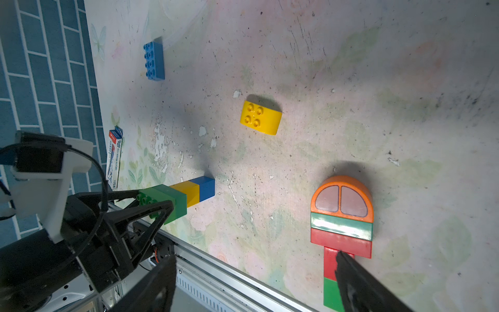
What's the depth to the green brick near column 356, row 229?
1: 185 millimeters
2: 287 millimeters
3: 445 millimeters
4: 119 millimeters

1

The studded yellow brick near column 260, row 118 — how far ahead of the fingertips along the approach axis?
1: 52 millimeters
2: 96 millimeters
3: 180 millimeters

3

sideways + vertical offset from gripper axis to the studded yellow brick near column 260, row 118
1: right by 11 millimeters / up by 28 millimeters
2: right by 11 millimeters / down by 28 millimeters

1

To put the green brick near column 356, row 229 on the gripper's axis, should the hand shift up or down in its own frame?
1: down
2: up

1

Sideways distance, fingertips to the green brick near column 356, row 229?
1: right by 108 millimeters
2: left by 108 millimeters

1

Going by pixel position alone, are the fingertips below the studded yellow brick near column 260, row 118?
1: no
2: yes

2

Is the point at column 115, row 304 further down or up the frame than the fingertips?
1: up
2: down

2

